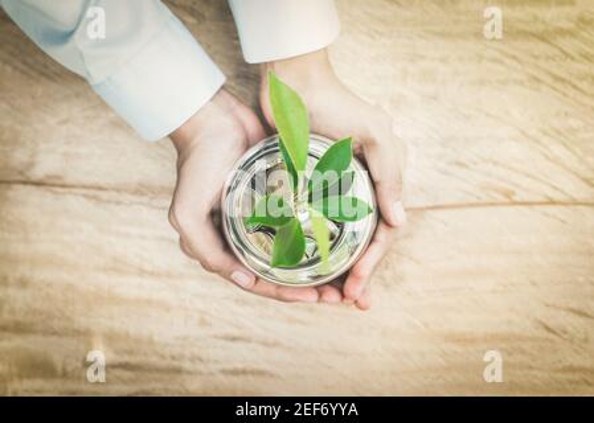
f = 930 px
the clear glass jar located at (263, 237) aperture needed: 10 centimeters.
point-to-point distance the clear glass jar located at (263, 237)–the green seedling located at (308, 188): 6 centimeters.
